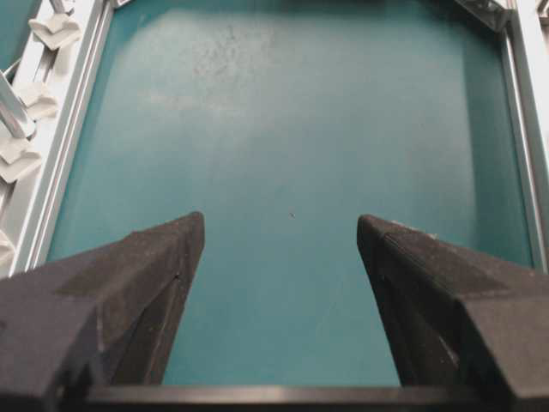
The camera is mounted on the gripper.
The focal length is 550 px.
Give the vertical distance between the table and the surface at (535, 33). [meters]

About 0.022 m

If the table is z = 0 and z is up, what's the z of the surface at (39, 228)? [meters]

About 0.020 m

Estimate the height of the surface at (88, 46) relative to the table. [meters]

About 0.019 m

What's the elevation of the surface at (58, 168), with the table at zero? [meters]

About 0.016 m

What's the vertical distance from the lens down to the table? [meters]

About 0.257 m

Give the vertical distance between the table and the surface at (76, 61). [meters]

About 0.031 m

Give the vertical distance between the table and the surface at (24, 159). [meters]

About 0.035 m

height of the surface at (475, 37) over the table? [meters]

About 0.000 m

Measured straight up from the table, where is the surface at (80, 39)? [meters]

About 0.031 m

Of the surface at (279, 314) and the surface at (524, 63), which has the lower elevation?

The surface at (279, 314)

